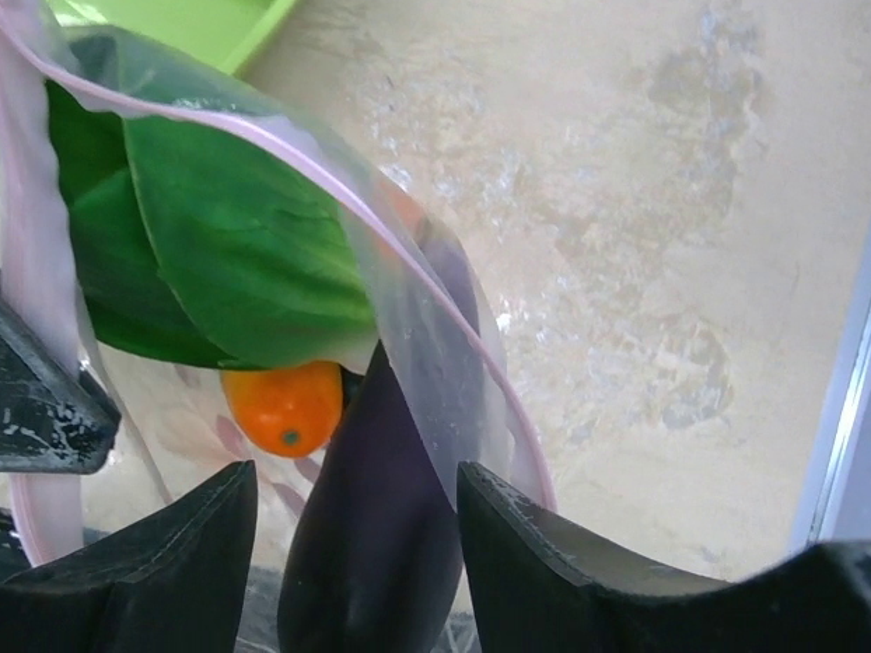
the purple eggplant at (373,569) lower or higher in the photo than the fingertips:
Lower
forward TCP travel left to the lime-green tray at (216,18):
354 mm
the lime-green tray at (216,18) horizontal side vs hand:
Left
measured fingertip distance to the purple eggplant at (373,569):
22 mm
